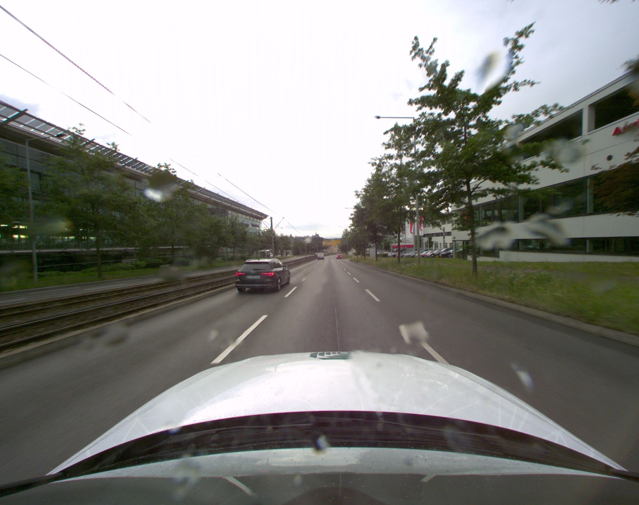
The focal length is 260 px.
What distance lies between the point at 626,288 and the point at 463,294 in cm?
391

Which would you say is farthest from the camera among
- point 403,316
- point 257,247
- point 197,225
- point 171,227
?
point 257,247

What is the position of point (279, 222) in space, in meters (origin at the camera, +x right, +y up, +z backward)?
(-5.82, 4.38, -38.45)

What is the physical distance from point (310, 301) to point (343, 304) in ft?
4.46

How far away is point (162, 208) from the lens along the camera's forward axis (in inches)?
1431

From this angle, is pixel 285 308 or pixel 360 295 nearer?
pixel 285 308

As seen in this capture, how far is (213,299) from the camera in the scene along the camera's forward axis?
31.0ft

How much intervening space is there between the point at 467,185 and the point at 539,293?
19.8 ft

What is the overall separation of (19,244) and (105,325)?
1593 inches

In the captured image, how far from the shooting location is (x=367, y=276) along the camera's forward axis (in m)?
17.9

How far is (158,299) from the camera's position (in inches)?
404

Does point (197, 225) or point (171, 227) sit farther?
point (197, 225)

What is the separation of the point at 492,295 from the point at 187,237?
1614 inches

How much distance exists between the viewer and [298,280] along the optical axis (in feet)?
51.8

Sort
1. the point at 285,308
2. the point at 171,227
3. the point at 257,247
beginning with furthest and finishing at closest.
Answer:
the point at 257,247 → the point at 171,227 → the point at 285,308

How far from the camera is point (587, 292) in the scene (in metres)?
5.95

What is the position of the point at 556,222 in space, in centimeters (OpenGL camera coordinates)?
(1793, 221, -1891)

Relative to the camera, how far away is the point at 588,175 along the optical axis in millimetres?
16404

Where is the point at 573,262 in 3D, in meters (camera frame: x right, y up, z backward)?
(15.55, -0.57, -15.21)

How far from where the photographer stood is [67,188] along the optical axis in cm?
2283

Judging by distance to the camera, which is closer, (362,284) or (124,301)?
(124,301)

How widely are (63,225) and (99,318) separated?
69.4ft

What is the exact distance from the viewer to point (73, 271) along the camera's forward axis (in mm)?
31248
